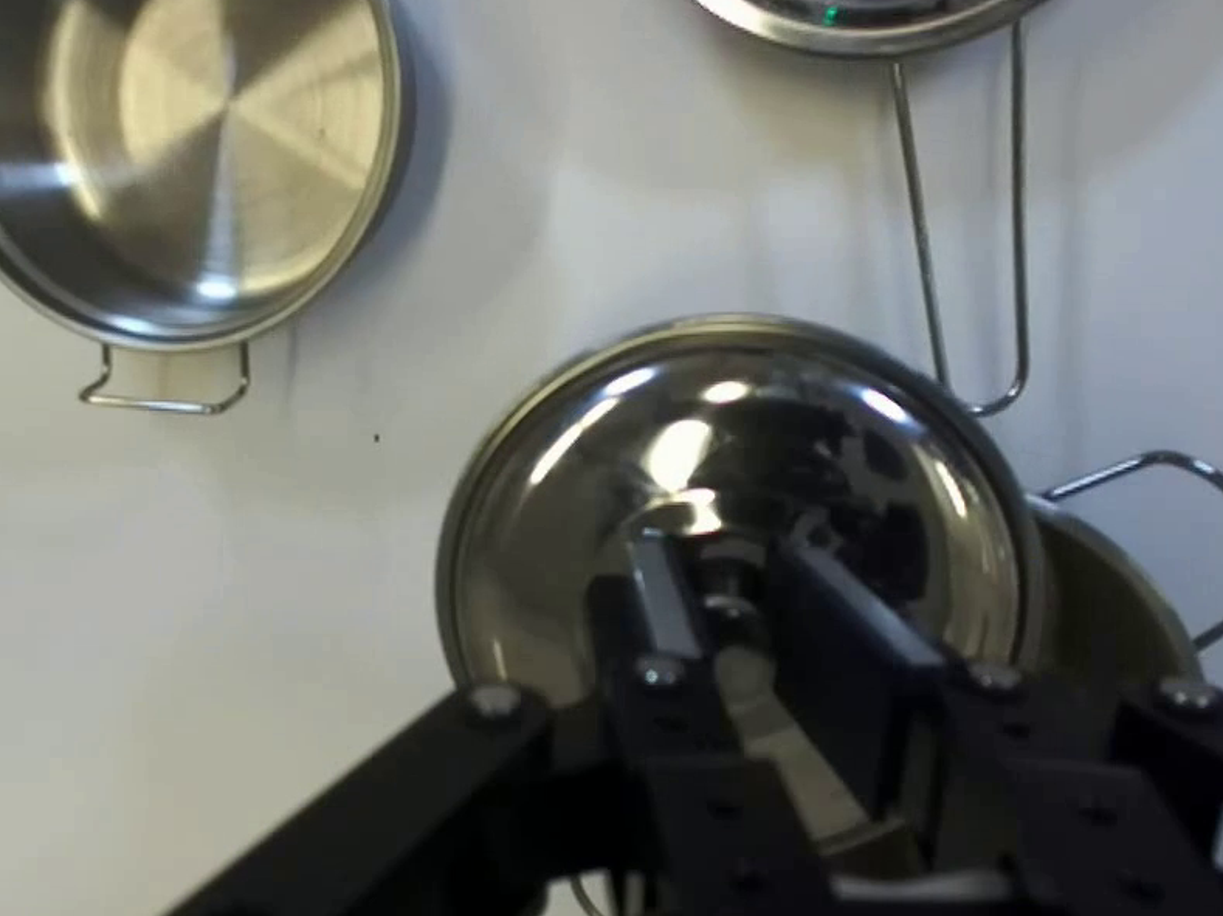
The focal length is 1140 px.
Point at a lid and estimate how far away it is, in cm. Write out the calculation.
Position in the image: (738, 425)
Opposite edges: (446, 527), (1011, 475)
Span in the image = sqrt((1011 - 446)^2 + (527 - 475)^2) = 567 px
Physical span ≈ 9.0 cm
Distance from the camera = focal length * physical span / span in the image = 1140 * 9.0 / 567 = 18.1 cm
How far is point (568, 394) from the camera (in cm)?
18.1
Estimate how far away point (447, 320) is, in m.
0.258
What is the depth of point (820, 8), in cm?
21.6
